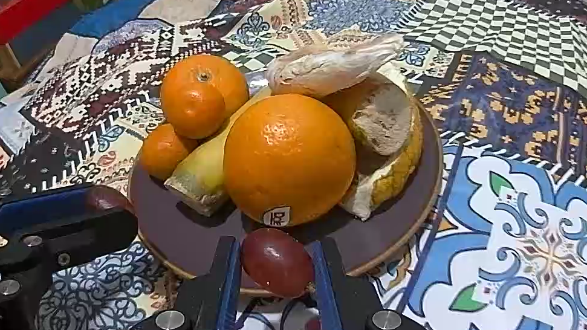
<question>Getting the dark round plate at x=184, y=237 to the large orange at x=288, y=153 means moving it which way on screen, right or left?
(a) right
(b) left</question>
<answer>a</answer>
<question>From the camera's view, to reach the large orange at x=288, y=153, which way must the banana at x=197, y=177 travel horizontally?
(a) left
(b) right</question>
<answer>b</answer>
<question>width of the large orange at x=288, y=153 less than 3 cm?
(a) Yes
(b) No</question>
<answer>b</answer>
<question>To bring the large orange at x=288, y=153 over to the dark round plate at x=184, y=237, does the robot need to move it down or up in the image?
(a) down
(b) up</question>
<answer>a</answer>
